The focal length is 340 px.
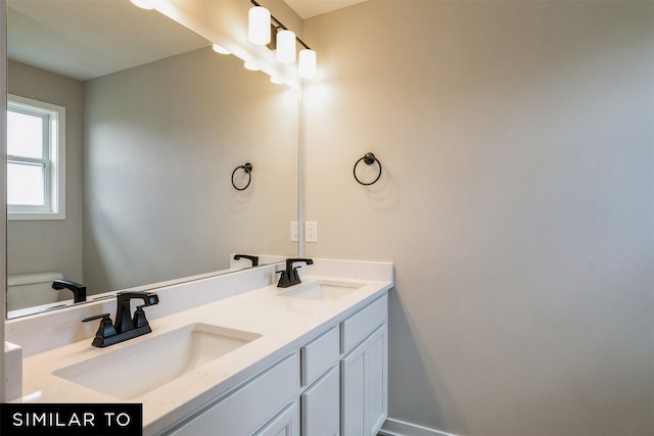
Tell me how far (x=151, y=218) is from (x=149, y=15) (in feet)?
2.47

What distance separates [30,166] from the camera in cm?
94

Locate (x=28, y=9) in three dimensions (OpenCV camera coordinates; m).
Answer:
(-0.83, -0.58, 0.94)

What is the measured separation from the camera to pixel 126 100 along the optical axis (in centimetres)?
121

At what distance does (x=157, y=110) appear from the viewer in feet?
4.34

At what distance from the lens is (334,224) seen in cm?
206

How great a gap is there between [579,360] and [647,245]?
58 cm

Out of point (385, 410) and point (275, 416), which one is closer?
point (275, 416)

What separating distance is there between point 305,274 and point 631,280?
1583 millimetres

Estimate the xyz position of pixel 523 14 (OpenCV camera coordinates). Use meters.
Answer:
(0.94, -0.98, 1.63)

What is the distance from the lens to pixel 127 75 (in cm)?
121

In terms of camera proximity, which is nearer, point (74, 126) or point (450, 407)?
point (74, 126)

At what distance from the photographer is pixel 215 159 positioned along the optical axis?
63.8 inches

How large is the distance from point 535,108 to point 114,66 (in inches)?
70.0

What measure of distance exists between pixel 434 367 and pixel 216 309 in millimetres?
1199

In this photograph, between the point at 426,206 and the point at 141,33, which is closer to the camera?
the point at 141,33

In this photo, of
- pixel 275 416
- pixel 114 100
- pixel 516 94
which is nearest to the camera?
pixel 275 416

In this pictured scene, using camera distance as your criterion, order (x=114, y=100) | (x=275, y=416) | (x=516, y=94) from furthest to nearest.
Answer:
(x=516, y=94)
(x=114, y=100)
(x=275, y=416)

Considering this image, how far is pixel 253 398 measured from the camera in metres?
0.89

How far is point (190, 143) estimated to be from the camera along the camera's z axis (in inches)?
57.9

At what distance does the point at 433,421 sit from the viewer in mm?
1820

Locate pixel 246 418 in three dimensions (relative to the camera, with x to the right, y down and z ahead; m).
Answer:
(-0.20, 0.51, 0.86)

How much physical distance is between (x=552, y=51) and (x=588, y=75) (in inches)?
7.5
